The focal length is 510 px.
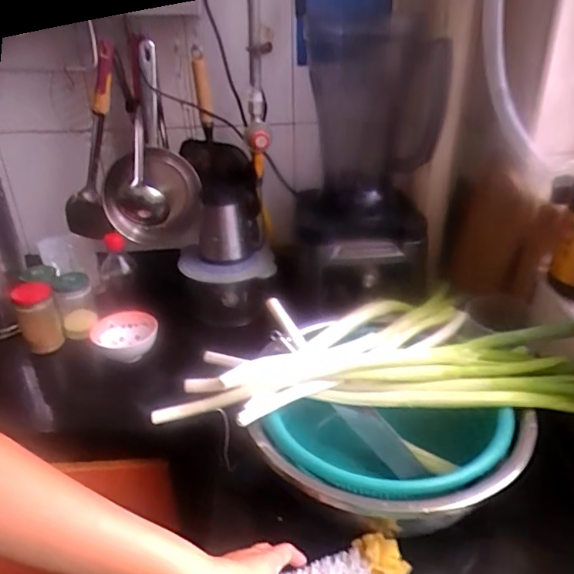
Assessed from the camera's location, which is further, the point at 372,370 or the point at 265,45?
the point at 265,45

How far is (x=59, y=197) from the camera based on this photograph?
41.08 inches

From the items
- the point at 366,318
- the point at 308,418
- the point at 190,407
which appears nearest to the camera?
the point at 190,407

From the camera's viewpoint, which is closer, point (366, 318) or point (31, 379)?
point (366, 318)

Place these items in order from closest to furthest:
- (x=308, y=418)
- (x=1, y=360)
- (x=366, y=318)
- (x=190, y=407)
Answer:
1. (x=190, y=407)
2. (x=308, y=418)
3. (x=366, y=318)
4. (x=1, y=360)

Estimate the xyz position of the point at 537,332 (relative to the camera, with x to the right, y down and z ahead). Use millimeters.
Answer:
(325, 60, 666)

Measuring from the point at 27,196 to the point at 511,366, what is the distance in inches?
39.10

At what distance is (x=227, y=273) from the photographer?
36.14 inches

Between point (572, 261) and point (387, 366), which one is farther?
point (572, 261)

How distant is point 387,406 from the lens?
0.622 meters

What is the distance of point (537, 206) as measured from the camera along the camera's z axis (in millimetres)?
773

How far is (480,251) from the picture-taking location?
0.952 m

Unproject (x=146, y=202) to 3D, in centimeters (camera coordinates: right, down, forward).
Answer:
(-25.4, -15.3, 92.9)

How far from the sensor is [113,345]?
93.5 centimetres

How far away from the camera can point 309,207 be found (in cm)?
104.9

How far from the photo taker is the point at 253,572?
0.444 meters

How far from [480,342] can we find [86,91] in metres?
0.796

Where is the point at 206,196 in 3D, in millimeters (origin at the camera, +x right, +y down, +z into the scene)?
(-142, -160, 904)

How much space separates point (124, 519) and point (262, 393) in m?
0.235

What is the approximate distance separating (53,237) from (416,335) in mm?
793

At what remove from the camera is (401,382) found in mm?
629

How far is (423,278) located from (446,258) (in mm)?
180

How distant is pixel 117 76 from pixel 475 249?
72.8cm
